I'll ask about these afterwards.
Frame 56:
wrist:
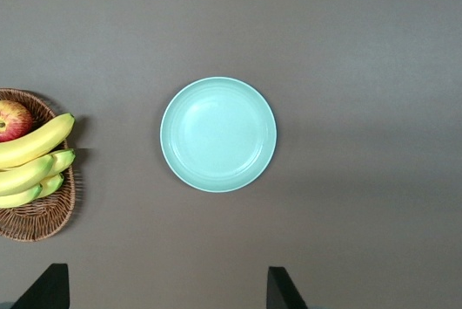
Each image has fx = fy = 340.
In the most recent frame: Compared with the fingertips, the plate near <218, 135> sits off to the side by 5.9 centimetres right.
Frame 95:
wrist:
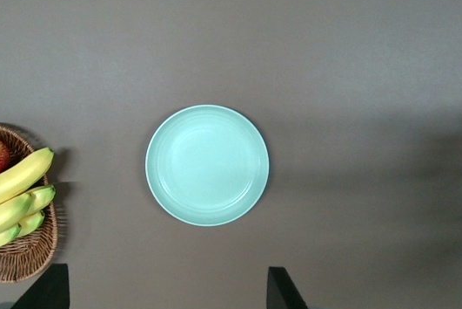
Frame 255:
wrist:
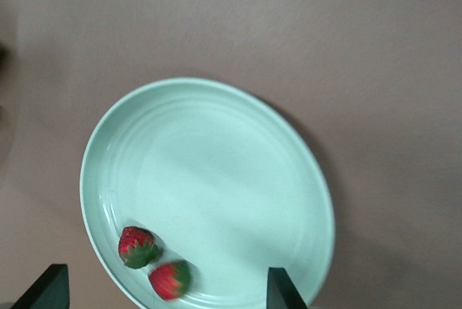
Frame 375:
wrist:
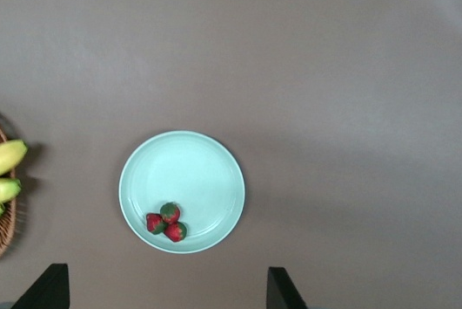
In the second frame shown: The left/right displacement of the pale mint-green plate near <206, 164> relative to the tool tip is 3.8 centimetres right.
